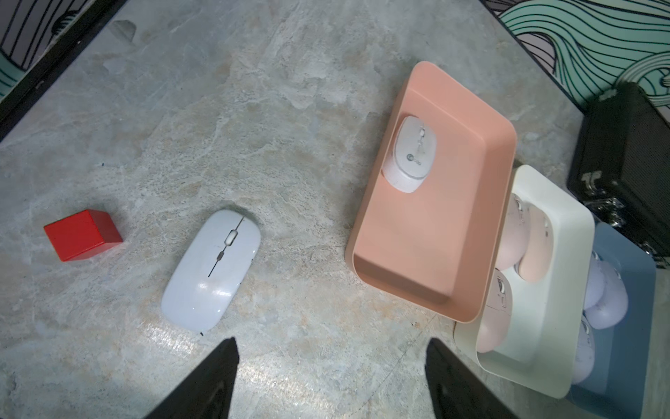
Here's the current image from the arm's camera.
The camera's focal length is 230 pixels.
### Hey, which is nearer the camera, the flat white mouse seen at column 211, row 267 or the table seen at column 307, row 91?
flat white mouse

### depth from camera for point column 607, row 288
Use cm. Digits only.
38.4

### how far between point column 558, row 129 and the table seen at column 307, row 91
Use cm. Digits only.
47.0

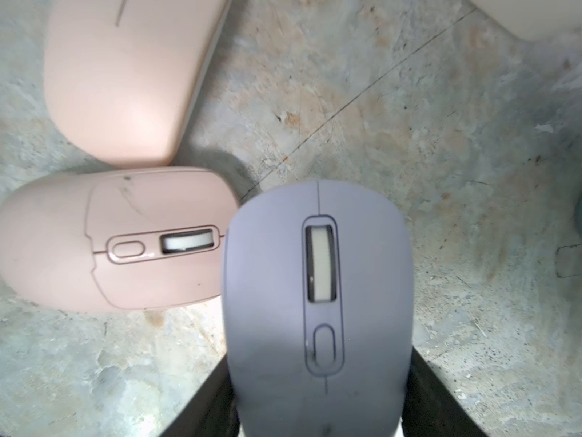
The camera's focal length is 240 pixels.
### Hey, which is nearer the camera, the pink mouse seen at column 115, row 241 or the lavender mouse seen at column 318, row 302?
lavender mouse

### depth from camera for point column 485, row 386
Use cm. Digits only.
14.6

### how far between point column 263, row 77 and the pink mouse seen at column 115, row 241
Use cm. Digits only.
9.4

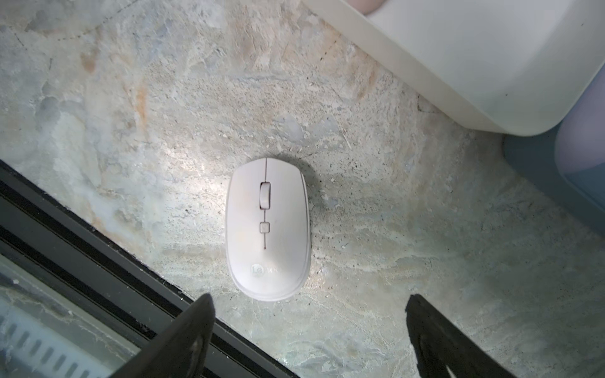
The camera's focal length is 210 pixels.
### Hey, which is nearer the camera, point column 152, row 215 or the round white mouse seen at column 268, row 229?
round white mouse seen at column 268, row 229

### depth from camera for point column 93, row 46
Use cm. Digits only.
14.9

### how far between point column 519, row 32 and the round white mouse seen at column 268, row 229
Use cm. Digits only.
21.9

